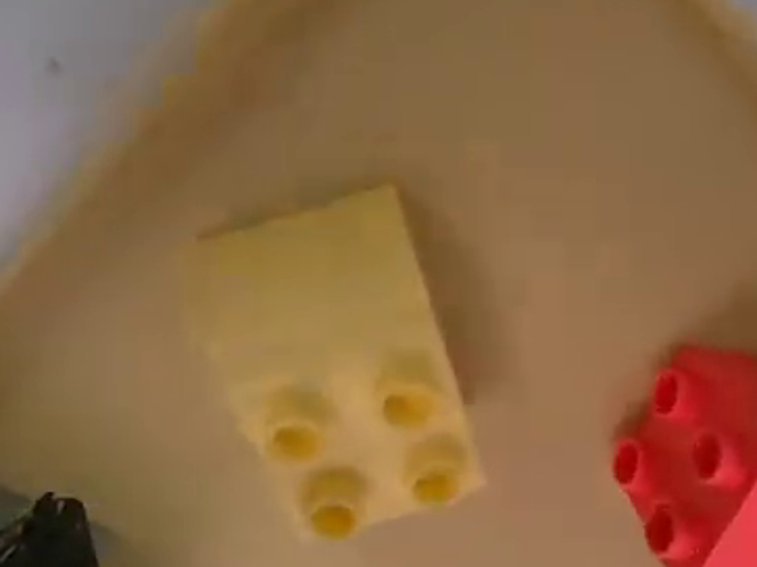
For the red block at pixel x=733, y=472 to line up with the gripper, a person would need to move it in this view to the left.
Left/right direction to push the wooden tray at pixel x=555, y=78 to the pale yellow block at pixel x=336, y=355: left.
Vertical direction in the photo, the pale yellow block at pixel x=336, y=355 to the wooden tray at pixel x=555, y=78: up.
